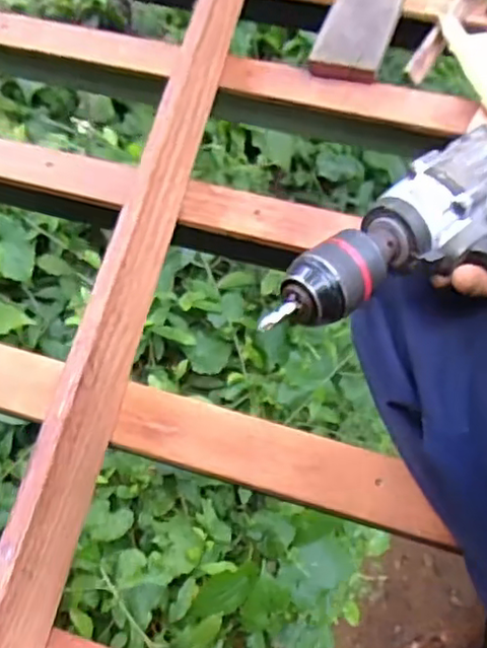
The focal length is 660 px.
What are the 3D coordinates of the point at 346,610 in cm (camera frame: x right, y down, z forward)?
(26.2, 73.4, 156.7)

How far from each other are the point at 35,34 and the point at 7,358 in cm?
56.7

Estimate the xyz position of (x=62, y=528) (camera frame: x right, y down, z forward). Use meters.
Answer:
(-0.140, 0.163, 0.509)

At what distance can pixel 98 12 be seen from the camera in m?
1.170

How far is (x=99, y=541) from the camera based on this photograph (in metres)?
0.948

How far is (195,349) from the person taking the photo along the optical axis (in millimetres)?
1046

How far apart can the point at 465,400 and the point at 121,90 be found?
31.51 inches

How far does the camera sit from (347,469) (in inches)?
22.46

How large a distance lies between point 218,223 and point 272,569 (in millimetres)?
590

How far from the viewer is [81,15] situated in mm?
1178

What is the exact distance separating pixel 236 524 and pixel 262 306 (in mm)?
388

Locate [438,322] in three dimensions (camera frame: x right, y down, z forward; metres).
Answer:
(0.140, 0.002, 0.465)

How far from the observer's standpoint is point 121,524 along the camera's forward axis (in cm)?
96.7

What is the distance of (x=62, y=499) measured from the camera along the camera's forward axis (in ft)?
1.681

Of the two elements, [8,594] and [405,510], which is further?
[405,510]

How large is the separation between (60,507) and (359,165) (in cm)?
98.6

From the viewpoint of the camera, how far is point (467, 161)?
438mm

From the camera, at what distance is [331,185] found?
4.417ft

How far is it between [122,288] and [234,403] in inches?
18.51
